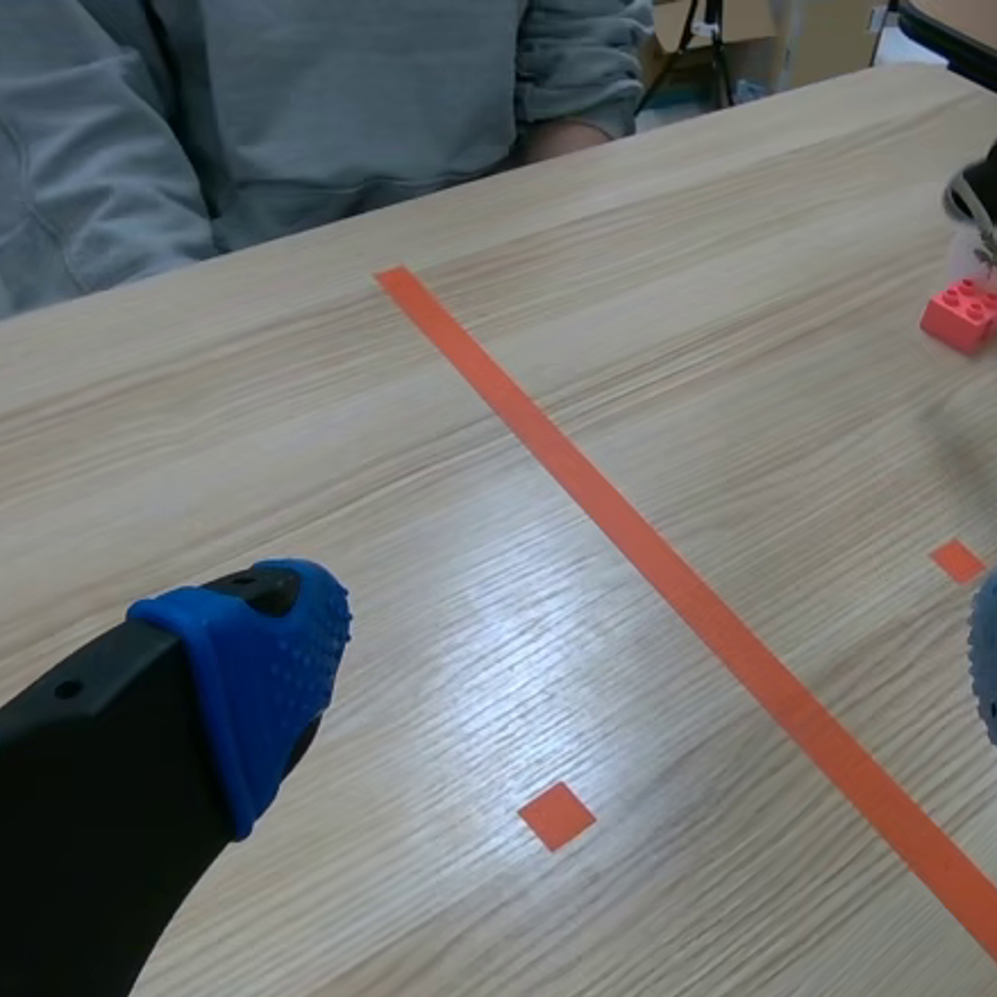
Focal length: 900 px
[request] If I'm looking through this camera, how far away is the red brick at column 961, row 312? Reply in plain English.
[reply] Measured from the camera, the red brick at column 961, row 312 is 0.49 metres away.
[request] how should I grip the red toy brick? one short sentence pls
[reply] Grip it by two opposite flat sides, keeping clear of the studs on top.
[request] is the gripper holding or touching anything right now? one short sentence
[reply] No, there's nothing between the fingers and they aren't touching anything.
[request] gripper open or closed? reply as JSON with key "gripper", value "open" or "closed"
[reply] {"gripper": "open"}
